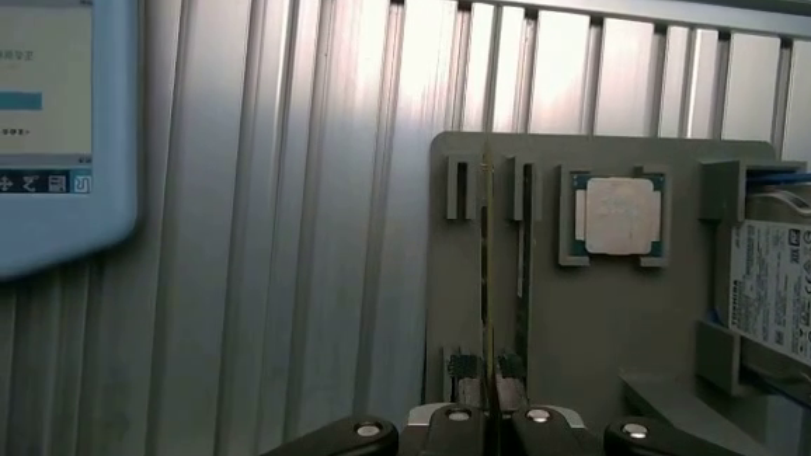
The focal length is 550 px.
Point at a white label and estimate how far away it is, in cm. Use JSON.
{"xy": [785, 289], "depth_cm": 25.6}
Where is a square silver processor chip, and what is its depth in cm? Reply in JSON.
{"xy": [623, 215], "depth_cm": 30.8}
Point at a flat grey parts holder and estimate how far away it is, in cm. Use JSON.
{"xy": [563, 337], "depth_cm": 31.9}
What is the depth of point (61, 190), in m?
0.283
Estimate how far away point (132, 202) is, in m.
0.289
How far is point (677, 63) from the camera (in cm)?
33.1
